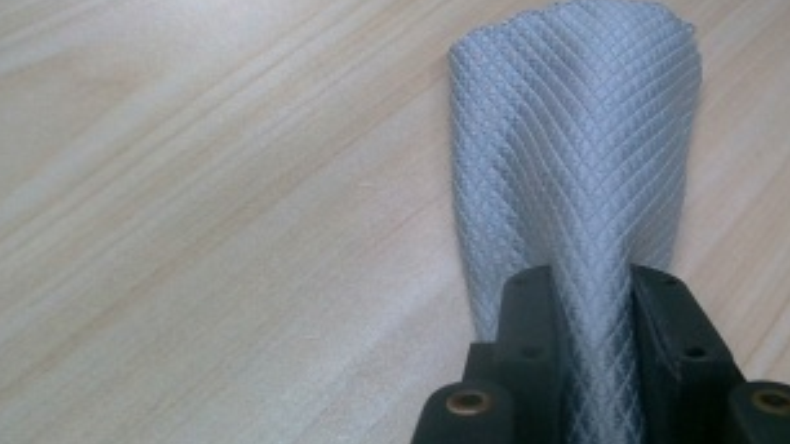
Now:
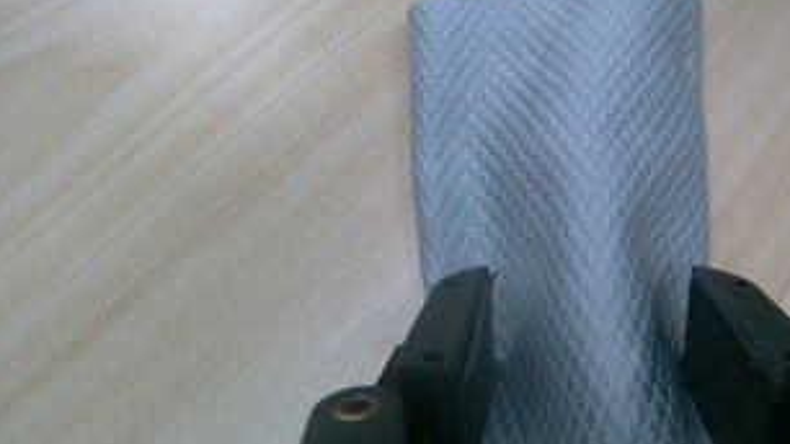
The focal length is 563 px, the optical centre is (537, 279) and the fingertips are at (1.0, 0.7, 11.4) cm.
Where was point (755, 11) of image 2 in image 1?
[747, 73]
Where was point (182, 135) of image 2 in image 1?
[178, 153]
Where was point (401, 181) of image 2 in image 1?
[390, 215]
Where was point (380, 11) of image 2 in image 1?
[384, 46]
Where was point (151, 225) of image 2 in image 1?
[139, 242]
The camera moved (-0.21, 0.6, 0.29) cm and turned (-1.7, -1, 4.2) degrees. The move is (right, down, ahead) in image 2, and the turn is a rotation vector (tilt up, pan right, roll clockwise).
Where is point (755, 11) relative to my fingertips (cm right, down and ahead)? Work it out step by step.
Match in image 1: (747, 73)
Lens distortion: small
Without the rotation = (747, 73) rotated by (1.7, 1, -4.2) degrees = (744, 37)
Shift in y = 37 - 11 = 26 px
Pixels from centre = 37 - 279 = -242 px
Depth = (focal length * move down - pixels from centre * move ahead) / shift = (563 * 0.6 - (-242) * 0.29) / 26 = (337.8 - (-70.18)) / 26 = 407.98 / 26 = 15.7 cm
Right of the camera = (x - centre x) * depth / focal length = (755 - 537) * 15.7 / 563 = 6.1 cm
Down from the camera = (y - centre y) * depth / focal length = (11 - 279) * 15.7 / 563 = -7.5 cm
From the fingertips = (right, down, depth) - fingertips = (6.1, -7.5, 15.7) - (1.0, 0.7, 11.4) = (5.1, -8.2, 4.3) cm
Is that point where the fingertips would close? no
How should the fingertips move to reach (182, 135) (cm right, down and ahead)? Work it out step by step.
Match in image 1: (178, 153)
Lens distortion: small
Without the rotation = (178, 153) rotated by (1.7, 1, -4.2) degrees = (181, 163)
Shift in y = 163 - 135 = 28 px
Pixels from centre = 163 - 279 = -116 px
Depth = (focal length * move down - pixels from centre * move ahead) / shift = (563 * 0.6 - (-116) * 0.29) / 28 = (337.8 - (-33.64)) / 28 = 371.44 / 28 = 13.3 cm
Right of the camera = (x - centre x) * depth / focal length = (182 - 537) * 13.3 / 563 = -8.4 cm
Down from the camera = (y - centre y) * depth / focal length = (135 - 279) * 13.3 / 563 = -3.4 cm
From the fingertips = (right, down, depth) - fingertips = (-8.4, -3.4, 13.3) - (1.0, 0.7, 11.4) = (-9.4, -4.1, 1.9) cm
Is that point where the fingertips would close? no
